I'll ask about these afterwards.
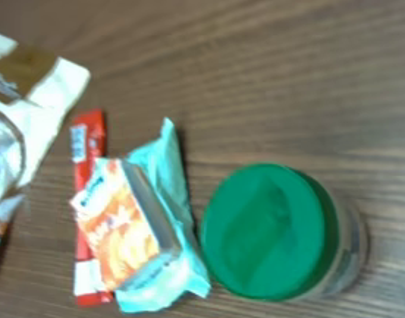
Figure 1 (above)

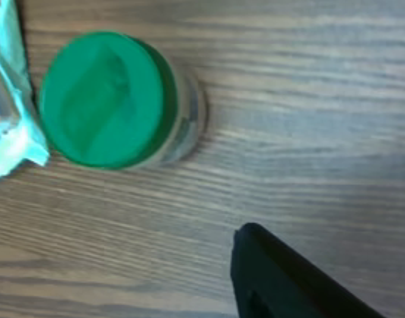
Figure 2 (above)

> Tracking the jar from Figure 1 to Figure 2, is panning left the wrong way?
No
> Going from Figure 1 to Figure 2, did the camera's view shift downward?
Yes
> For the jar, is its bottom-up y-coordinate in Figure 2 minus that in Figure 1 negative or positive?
Positive
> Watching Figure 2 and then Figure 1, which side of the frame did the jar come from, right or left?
Left
